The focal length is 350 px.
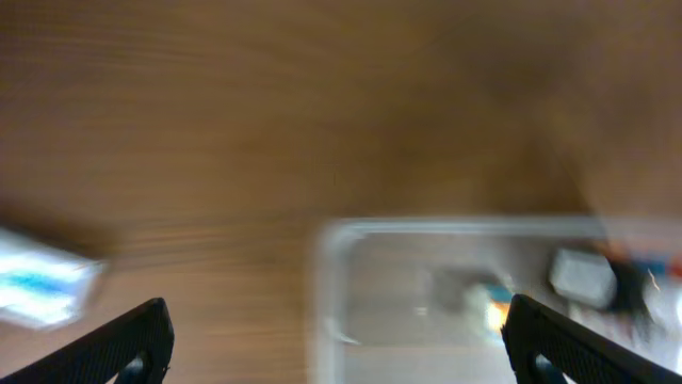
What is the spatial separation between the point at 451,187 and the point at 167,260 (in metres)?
0.27

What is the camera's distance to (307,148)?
0.32 m

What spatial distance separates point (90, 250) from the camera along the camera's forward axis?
0.29 m

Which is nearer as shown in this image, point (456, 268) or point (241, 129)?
point (241, 129)

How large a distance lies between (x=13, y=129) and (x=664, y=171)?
0.63 m

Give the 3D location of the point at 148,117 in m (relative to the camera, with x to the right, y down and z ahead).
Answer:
(-0.171, -0.066, 0.303)

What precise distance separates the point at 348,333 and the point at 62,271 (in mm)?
238

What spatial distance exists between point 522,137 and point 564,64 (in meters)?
0.09

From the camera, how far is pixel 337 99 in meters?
0.33

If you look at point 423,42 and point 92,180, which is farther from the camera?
point 423,42

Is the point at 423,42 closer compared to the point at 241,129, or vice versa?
the point at 241,129

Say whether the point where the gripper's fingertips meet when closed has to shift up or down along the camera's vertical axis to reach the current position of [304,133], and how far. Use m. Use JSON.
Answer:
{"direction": "up", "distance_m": 0.088}

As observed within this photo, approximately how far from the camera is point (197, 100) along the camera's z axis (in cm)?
30.9

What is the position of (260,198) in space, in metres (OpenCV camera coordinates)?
(-0.074, 0.005, 0.313)

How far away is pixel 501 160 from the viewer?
34.7cm

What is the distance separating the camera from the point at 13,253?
0.843 ft

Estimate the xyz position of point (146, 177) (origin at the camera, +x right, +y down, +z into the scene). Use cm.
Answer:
(-17.2, -1.3, 30.1)

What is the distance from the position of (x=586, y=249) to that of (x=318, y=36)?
34.6 centimetres

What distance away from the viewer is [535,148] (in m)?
0.35

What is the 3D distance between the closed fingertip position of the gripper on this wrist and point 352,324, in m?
0.24

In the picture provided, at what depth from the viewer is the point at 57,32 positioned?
0.971 feet

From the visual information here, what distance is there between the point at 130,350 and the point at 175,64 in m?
0.29

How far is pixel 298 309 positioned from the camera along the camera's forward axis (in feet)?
1.03

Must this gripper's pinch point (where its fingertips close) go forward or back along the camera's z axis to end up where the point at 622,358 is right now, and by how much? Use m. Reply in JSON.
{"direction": "back", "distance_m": 0.034}

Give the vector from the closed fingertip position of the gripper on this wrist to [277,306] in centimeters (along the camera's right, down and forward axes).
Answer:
(-5.8, 6.9, 21.6)
